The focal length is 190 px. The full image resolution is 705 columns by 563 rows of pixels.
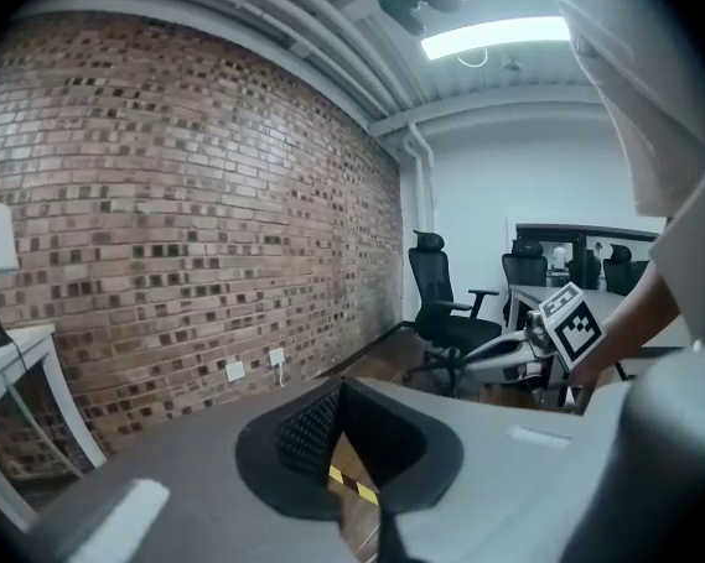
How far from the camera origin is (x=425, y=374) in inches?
54.07

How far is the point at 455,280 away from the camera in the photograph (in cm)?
210.6

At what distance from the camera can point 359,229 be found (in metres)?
1.638

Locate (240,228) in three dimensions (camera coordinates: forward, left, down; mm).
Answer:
(792, 536, -260)

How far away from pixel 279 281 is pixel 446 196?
2152 mm

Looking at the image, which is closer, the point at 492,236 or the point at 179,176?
the point at 179,176

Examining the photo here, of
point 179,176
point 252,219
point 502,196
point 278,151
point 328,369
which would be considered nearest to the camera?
point 179,176

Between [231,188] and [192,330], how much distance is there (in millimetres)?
676

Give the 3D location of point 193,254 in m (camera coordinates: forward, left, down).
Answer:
(0.620, 0.659, -0.115)

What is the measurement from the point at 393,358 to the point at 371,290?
2.273 ft

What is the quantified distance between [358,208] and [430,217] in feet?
3.209

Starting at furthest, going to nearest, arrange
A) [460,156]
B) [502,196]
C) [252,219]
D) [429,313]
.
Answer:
[460,156] > [502,196] > [429,313] > [252,219]

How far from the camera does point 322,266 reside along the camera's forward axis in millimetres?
1270

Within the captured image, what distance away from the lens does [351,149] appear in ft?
4.905

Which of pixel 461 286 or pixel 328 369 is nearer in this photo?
pixel 328 369

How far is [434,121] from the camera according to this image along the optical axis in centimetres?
156.2

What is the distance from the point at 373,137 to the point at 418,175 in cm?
69.7

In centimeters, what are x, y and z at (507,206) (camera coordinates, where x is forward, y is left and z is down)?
(168.6, -175.1, -84.2)

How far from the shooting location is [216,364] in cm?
69.3

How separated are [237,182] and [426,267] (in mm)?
1348

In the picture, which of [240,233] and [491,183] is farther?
[491,183]

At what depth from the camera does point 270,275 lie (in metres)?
0.942

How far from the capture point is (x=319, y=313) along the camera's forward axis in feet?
4.104
